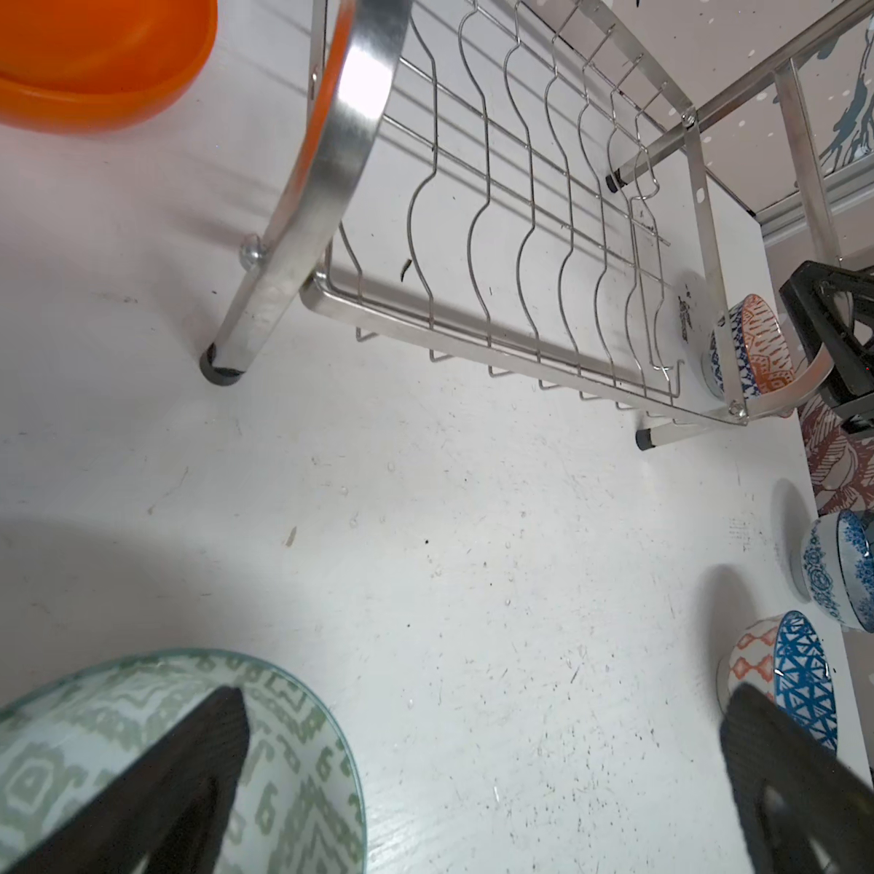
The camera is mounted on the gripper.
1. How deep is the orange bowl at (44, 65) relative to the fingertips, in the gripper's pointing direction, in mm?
144
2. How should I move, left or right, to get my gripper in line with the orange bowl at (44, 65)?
left
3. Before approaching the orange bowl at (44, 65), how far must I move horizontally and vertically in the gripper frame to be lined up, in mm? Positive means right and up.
(-148, 116)
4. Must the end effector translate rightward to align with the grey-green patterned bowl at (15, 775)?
no
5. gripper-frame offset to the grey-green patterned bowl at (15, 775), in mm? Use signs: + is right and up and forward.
(-132, -58, 24)
